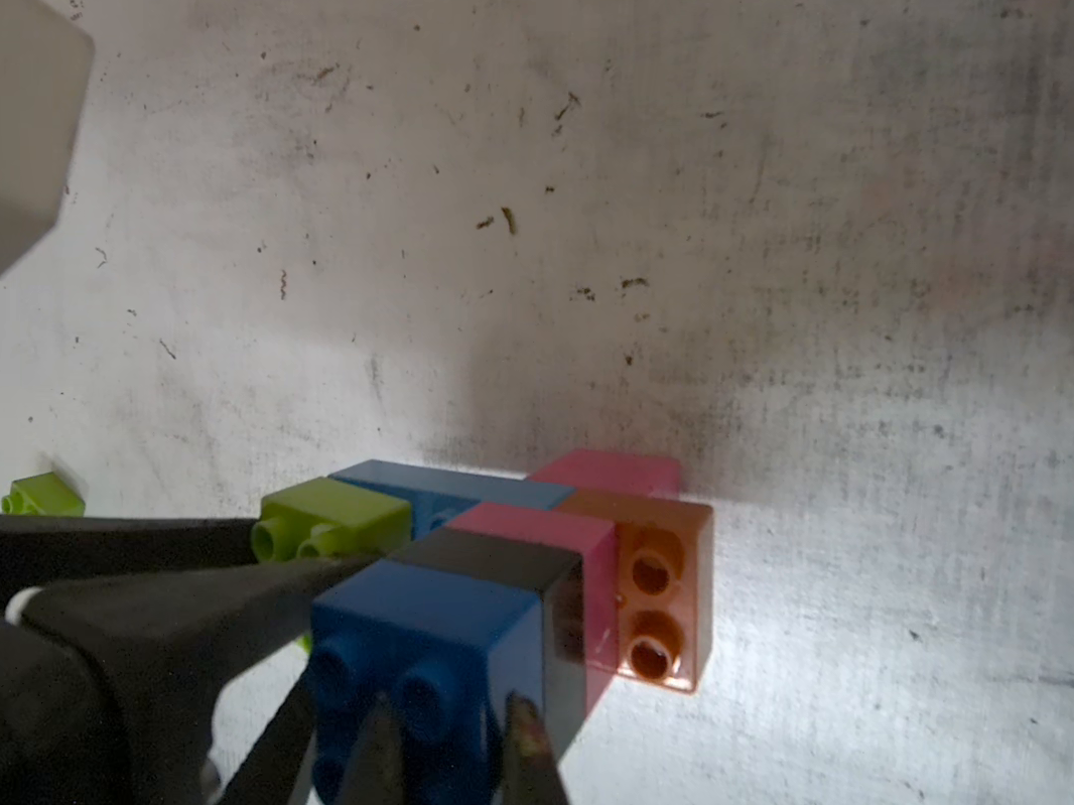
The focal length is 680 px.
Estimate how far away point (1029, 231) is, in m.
0.15
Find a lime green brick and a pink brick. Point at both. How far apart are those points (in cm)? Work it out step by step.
Lime green brick: at (321, 518), depth ≈ 16.7 cm
Pink brick: at (583, 535), depth ≈ 13.3 cm
Difference in the image plane ≈ 5.8 cm
Depth difference = 16.7 - 13.3 = 3.4 cm
Straight-line distance = sqrt(difference in the image plane^2 + depth difference^2) = sqrt(5.8^2 + 3.4^2) = 6.7 cm
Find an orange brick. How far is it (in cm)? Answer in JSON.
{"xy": [664, 572], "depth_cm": 14.1}
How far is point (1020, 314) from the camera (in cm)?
15.2
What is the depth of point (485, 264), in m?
0.21
